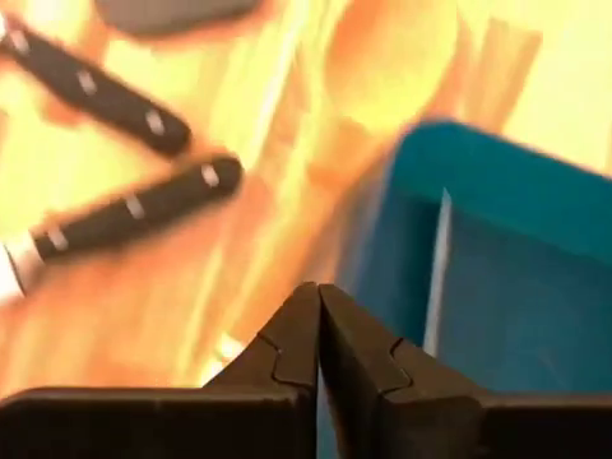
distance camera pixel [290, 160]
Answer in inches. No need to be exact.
8 in
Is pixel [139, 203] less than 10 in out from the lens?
yes
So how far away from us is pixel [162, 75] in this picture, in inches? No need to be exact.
8 in
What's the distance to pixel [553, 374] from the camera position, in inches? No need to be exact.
9 in
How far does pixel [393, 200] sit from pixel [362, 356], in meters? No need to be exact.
0.16 m
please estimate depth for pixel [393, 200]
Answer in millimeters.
217 mm
